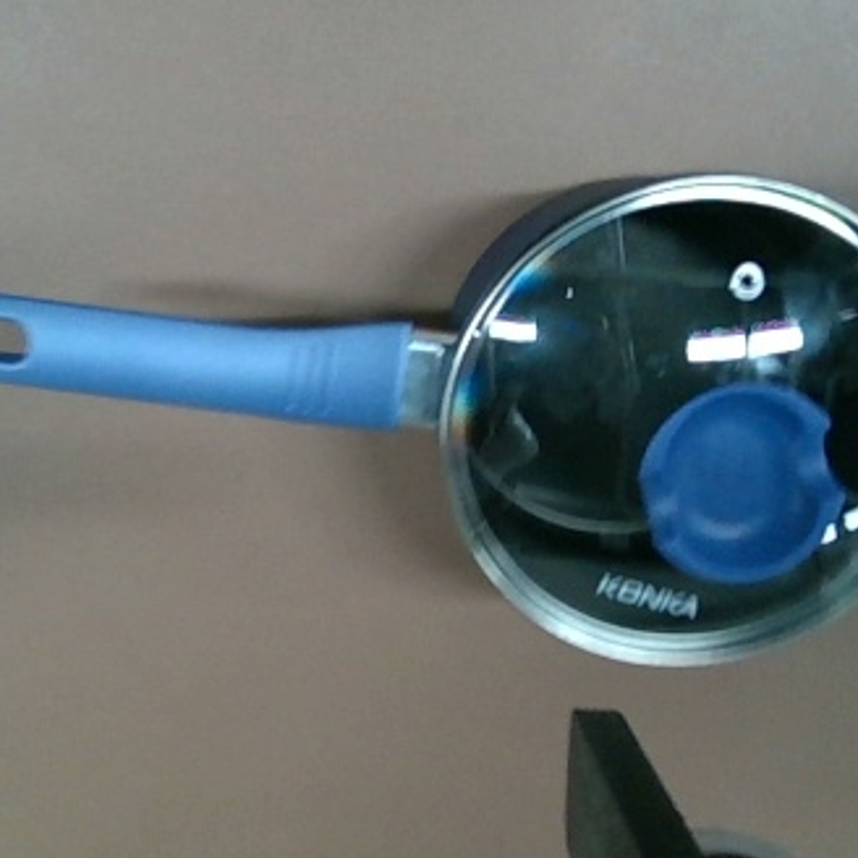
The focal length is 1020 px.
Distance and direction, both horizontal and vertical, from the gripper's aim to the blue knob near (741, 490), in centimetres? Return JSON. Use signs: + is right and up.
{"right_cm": 13.2, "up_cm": 1.8}
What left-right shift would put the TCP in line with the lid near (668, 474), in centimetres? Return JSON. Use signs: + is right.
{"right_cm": 10.8}
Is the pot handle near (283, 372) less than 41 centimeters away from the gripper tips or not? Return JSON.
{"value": true}
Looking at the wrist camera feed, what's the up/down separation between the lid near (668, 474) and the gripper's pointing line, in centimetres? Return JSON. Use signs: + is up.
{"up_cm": 2.3}
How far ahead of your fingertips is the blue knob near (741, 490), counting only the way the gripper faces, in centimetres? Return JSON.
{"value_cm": 14.0}
